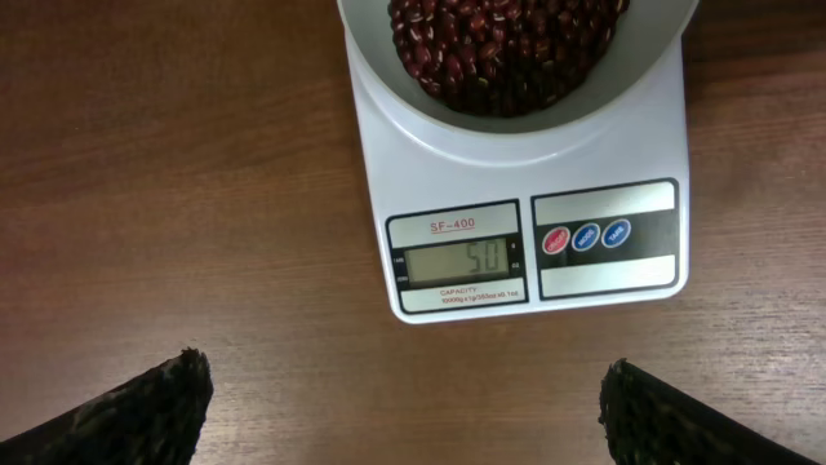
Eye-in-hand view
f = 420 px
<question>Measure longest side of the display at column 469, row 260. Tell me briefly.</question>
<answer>Around 52 millimeters long.</answer>
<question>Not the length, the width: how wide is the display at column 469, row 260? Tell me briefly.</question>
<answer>I'd put it at 19 millimeters.</answer>
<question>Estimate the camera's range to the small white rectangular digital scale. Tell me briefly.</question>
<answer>It's 210 millimeters away.</answer>
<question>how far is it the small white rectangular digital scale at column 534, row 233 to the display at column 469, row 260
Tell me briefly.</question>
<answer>approx 36 millimeters</answer>
